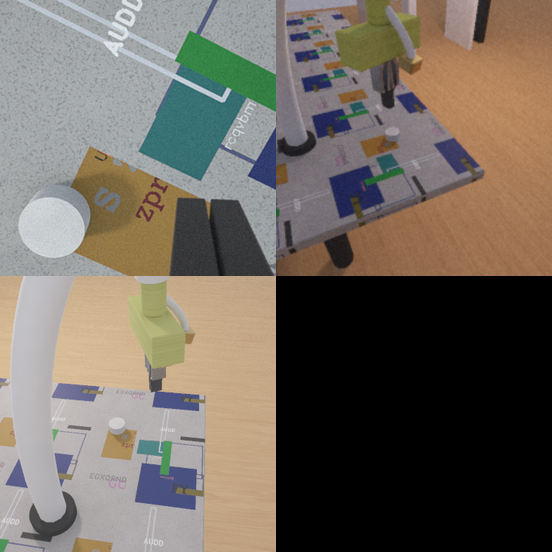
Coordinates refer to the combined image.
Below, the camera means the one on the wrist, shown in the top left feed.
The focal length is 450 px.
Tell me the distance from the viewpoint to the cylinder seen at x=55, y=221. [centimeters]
27.0
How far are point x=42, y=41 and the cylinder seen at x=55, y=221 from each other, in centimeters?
10.6
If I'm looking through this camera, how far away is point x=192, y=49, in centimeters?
25.9
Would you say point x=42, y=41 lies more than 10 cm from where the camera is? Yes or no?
yes
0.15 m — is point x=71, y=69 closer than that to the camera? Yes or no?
no
